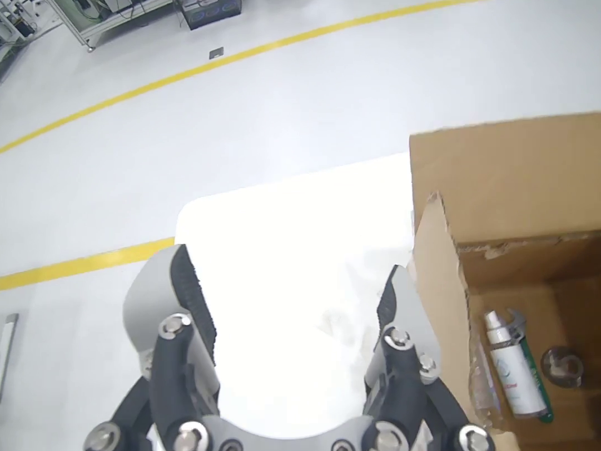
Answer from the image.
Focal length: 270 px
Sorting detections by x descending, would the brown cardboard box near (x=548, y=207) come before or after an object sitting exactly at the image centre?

before

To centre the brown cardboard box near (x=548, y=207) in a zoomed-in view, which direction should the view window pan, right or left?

right

